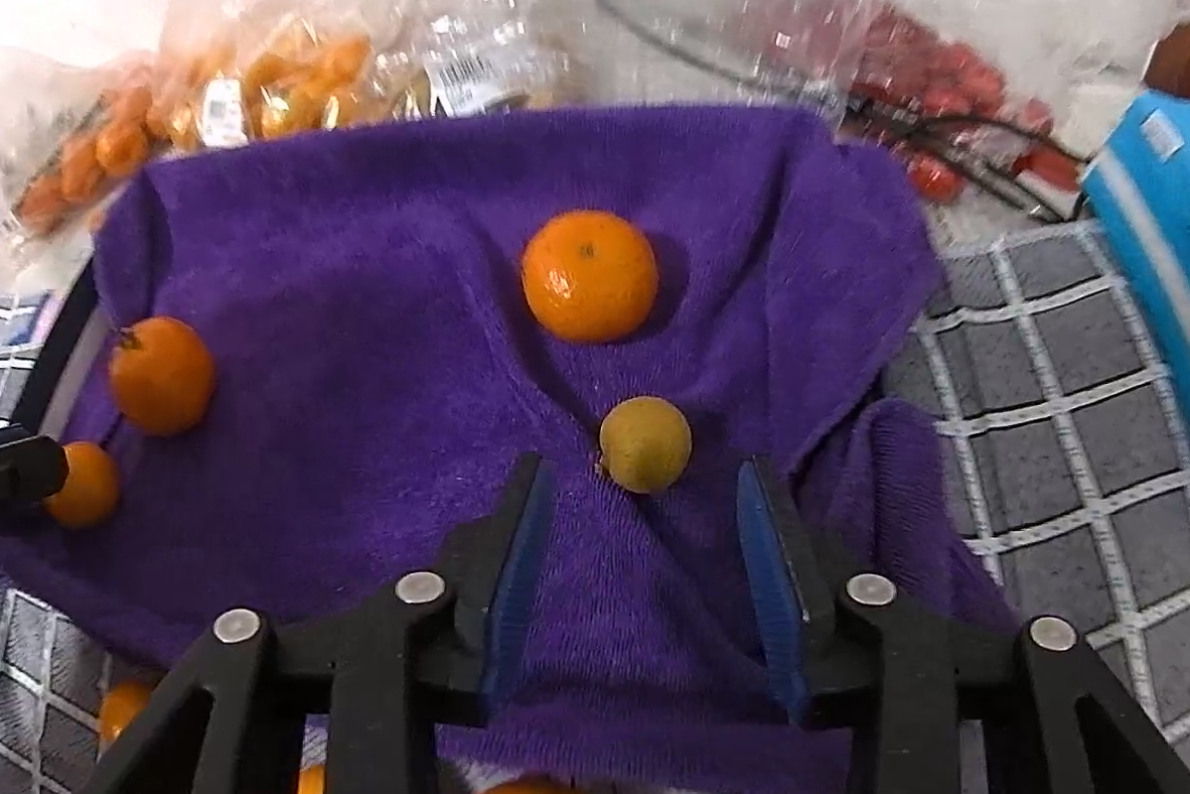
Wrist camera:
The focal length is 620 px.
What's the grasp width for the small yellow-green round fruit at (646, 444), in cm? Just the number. 2.4
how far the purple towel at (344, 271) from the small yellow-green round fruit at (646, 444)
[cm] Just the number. 14.5
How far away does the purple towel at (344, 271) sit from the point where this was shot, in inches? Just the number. 8.8
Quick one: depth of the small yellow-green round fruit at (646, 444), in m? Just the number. 0.157
